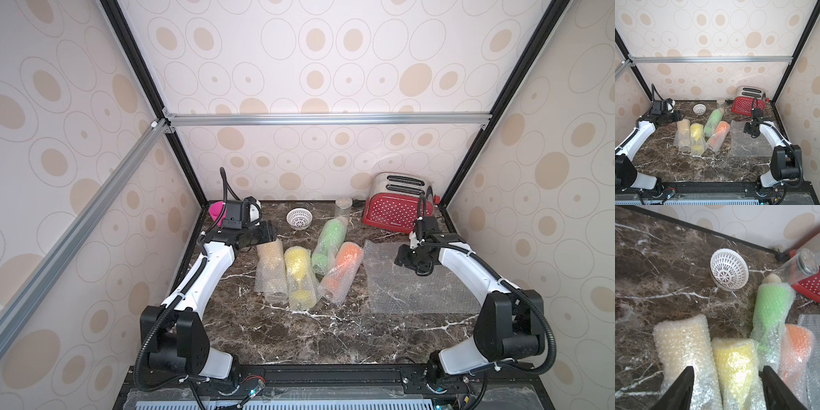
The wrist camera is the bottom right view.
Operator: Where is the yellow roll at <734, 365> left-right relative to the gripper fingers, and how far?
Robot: Close to 0.4 in to the right.
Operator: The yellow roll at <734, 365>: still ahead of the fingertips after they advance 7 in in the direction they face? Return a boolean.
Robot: False
